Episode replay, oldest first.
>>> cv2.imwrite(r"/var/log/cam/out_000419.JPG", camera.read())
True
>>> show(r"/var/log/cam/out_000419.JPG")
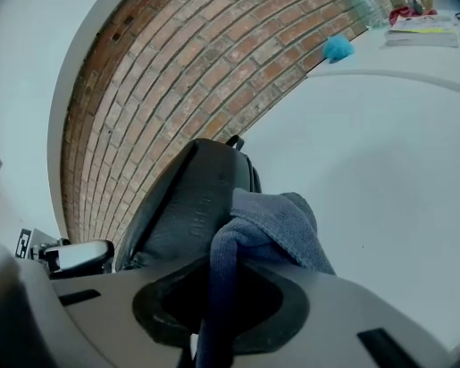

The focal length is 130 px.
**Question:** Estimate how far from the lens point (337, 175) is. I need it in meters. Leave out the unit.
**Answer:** 0.146

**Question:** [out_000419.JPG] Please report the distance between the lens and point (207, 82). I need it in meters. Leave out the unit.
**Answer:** 0.390

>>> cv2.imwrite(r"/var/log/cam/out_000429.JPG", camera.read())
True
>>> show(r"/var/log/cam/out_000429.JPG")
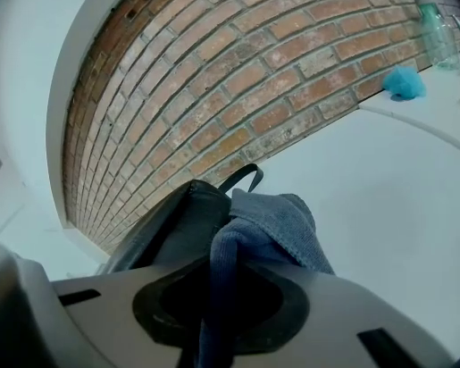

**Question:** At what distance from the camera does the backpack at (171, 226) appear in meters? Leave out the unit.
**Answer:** 0.136

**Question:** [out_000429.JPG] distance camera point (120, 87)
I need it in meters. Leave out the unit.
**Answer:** 0.304

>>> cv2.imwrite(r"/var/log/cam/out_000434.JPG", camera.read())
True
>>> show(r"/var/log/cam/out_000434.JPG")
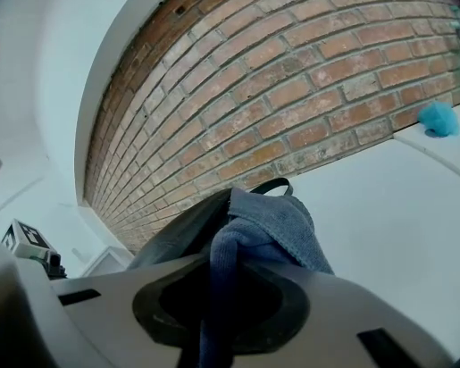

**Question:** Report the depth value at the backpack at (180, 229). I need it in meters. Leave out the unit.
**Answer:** 0.135

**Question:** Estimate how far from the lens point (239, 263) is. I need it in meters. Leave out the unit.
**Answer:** 0.090

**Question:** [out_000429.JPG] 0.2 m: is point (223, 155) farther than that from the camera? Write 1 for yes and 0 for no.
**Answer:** 1

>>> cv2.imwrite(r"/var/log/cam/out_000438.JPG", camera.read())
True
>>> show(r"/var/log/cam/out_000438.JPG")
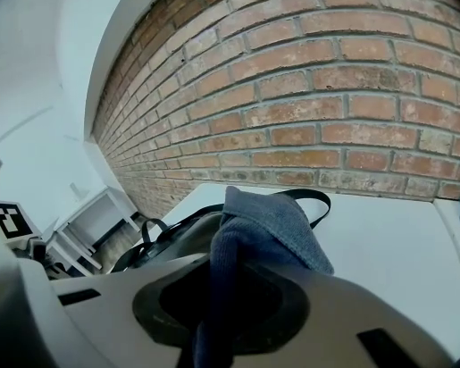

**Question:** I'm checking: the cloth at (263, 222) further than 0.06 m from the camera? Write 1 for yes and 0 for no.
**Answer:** 1

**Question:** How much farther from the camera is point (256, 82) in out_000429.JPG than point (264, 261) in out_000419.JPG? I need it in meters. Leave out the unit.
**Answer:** 0.201

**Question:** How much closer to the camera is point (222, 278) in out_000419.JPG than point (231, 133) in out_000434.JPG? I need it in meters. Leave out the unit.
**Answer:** 0.299

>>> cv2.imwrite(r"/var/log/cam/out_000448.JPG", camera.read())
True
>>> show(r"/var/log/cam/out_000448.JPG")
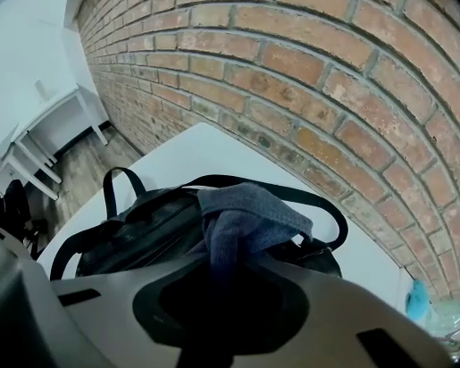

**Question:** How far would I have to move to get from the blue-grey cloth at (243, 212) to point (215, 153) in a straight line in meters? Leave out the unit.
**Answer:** 0.238

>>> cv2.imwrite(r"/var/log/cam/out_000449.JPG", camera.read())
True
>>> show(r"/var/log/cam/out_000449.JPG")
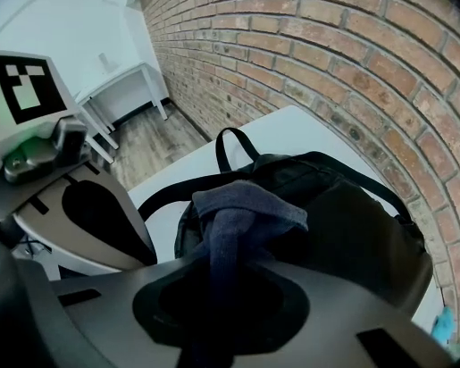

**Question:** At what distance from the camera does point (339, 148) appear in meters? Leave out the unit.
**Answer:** 0.263

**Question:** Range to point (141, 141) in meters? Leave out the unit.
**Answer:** 1.486

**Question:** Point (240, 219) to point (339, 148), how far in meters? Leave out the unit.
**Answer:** 0.315

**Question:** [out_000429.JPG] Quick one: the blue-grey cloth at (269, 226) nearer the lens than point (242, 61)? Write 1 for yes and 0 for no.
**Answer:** 1

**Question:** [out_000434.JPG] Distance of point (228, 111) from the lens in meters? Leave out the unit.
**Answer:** 0.355

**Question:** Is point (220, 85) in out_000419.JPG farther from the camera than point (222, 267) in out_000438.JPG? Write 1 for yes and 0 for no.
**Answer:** 1

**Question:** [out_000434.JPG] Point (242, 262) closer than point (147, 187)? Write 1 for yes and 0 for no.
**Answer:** 1

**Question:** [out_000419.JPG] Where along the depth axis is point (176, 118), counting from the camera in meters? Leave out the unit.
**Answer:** 0.450

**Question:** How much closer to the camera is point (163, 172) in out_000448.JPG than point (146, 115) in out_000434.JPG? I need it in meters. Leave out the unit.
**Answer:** 0.162

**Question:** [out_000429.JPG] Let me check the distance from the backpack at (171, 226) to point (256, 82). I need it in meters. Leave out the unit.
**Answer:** 0.364

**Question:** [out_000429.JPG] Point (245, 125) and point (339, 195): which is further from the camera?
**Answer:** point (245, 125)

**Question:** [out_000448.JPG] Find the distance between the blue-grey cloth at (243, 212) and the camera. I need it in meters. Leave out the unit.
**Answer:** 0.109

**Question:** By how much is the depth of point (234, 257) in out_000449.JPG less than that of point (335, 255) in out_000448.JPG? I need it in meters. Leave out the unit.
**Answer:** 0.143

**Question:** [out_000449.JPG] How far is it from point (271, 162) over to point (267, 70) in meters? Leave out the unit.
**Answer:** 0.404

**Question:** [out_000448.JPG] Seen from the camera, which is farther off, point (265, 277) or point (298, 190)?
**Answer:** point (298, 190)

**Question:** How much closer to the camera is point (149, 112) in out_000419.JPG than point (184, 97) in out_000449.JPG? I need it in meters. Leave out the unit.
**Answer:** 0.781

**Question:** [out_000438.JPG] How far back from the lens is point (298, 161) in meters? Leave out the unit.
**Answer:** 0.332

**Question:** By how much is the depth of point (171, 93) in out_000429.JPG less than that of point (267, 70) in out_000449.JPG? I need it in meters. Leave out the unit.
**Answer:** 0.060

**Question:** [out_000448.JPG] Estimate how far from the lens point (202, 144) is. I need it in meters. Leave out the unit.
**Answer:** 0.334

